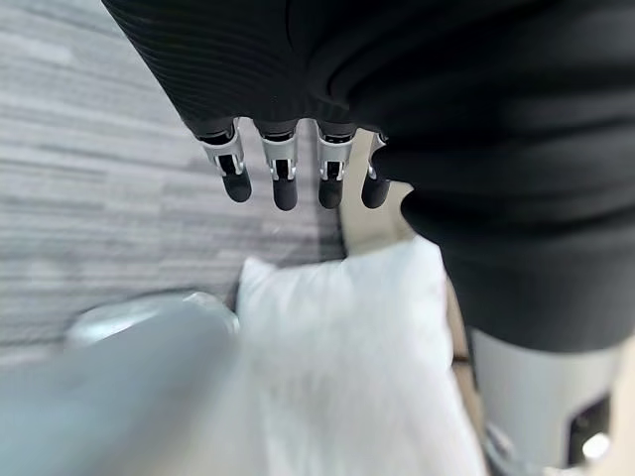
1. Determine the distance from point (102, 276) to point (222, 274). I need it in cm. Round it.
about 20 cm
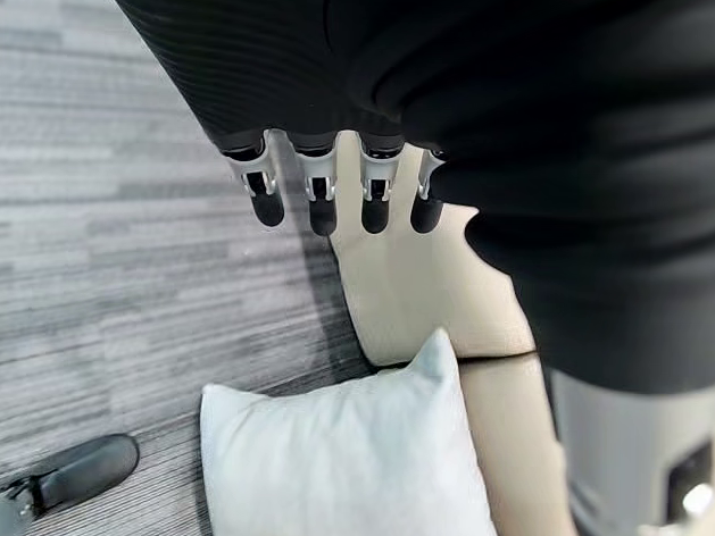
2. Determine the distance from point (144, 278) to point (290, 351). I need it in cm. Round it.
about 27 cm
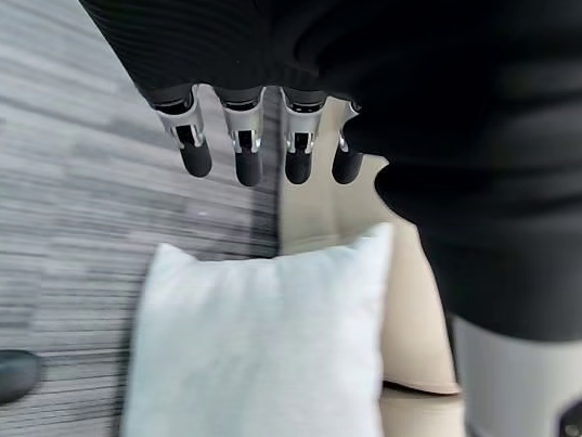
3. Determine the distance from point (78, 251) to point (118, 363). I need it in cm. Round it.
about 19 cm
